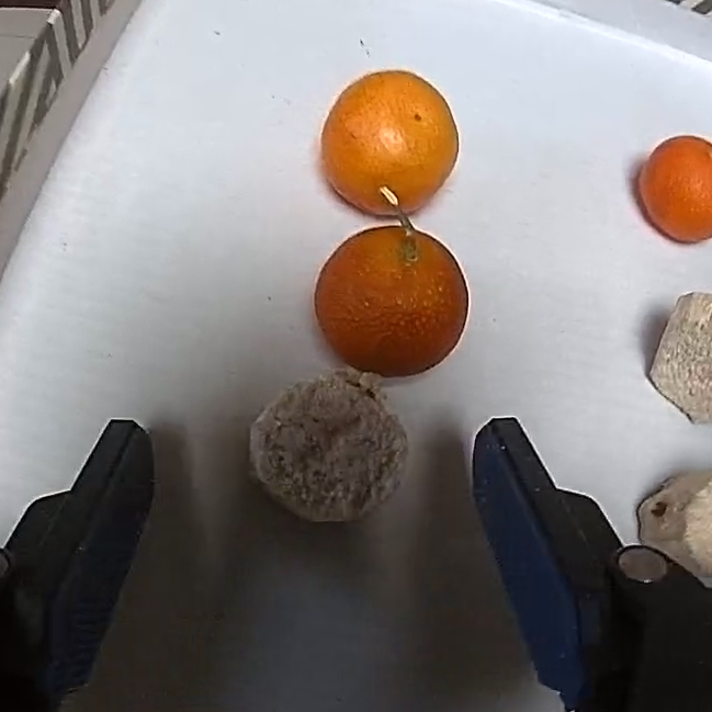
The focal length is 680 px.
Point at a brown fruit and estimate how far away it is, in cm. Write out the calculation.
Pixel: (390, 297)
Opposite edges: (357, 234), (425, 369)
Apparent size = sqrt((425 - 357)^2 + (369 - 234)^2) = 151 px
True size: about 3.0 cm
Distance = focal length * true size / apparent size = 680 * 3.0 / 151 = 13.5 cm
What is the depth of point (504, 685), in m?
0.113
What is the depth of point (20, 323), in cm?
14.1
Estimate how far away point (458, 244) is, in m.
0.166
